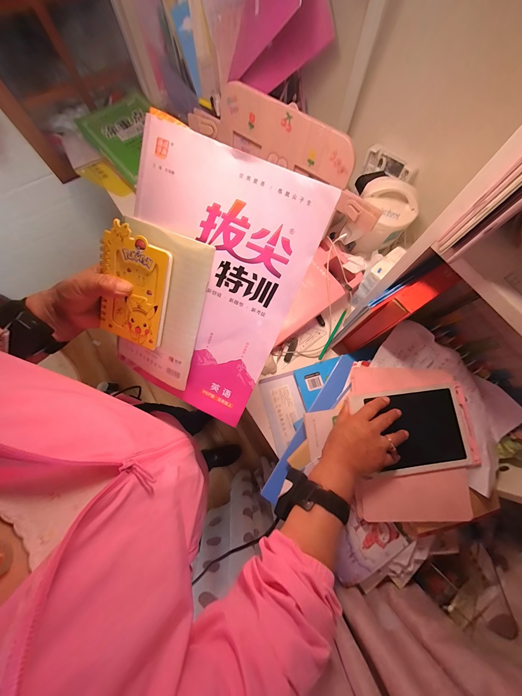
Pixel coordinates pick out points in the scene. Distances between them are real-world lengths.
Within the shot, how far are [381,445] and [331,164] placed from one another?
0.48 meters

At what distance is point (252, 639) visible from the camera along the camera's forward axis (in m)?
0.20

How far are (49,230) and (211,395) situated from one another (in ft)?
4.16

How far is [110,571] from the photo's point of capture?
6.54 inches

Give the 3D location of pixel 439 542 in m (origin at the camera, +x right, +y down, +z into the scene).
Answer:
(0.340, 0.371, 0.457)

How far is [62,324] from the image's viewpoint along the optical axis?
1.003 feet

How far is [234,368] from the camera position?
0.31 meters

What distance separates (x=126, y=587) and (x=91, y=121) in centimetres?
105.8

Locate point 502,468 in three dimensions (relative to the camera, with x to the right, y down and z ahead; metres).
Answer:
(0.484, 0.240, 0.479)

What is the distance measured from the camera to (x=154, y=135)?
9.57 inches

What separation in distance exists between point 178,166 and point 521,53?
1.875ft

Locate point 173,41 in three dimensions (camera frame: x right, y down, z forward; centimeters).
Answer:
(-22.5, -79.0, 61.7)

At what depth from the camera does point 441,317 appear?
49.7 centimetres

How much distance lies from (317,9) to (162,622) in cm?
89.6

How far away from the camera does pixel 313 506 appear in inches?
12.04

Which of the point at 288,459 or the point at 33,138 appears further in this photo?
the point at 33,138

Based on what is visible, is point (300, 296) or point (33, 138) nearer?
point (300, 296)

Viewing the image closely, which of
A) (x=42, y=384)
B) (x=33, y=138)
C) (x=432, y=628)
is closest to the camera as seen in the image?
(x=42, y=384)

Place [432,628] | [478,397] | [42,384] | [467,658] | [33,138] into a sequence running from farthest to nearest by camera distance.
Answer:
[33,138] > [478,397] > [432,628] > [467,658] > [42,384]

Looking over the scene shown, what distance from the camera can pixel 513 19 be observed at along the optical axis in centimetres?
35.0

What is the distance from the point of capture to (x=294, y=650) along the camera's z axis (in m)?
0.21

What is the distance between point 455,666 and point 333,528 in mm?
247

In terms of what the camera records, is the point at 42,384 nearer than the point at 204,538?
Yes
